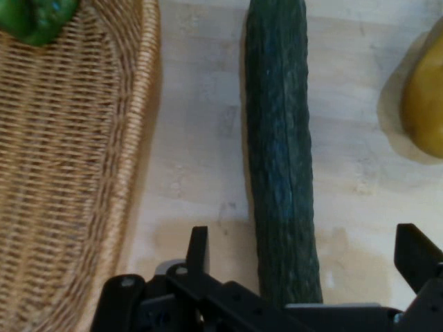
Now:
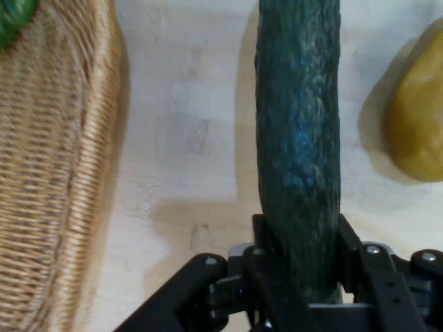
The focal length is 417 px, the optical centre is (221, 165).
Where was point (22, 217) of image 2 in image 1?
[59, 196]
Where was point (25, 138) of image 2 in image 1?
[64, 123]
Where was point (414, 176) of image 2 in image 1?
[433, 151]
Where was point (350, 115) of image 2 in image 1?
[369, 100]
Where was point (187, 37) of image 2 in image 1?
[216, 32]
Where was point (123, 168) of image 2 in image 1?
[155, 151]
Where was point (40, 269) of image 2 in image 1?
[75, 244]
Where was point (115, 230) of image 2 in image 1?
[146, 209]
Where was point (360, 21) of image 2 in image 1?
[376, 16]
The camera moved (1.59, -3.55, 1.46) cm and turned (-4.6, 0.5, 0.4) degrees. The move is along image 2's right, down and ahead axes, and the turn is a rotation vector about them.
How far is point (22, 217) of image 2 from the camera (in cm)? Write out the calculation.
Match in image 1: (59, 196)
Lens distortion: small
Without the rotation = (59, 196) rotated by (4.6, -0.5, -0.4) degrees = (55, 164)
Shift in y = 164 - 217 = -53 px
Pixels from centre = 164 - 165 = -1 px
Depth = (focal length * move down - pixels from centre * move ahead) / shift = (417 * (-3.55) - (-1) * 1.46) / (-53) = (-1480.35 - (-1.46)) / (-53) = -1478.89 / (-53) = 27.9 cm
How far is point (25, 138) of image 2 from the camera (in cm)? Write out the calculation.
Match in image 1: (64, 123)
Lens distortion: small
Without the rotation = (64, 123) rotated by (4.6, -0.5, -0.4) degrees = (58, 90)
Shift in y = 90 - 138 = -48 px
Pixels from centre = 90 - 165 = -75 px
Depth = (focal length * move down - pixels from centre * move ahead) / shift = (417 * (-3.55) - (-75) * 1.46) / (-48) = (-1480.35 - (-109.5)) / (-48) = -1370.85 / (-48) = 28.6 cm
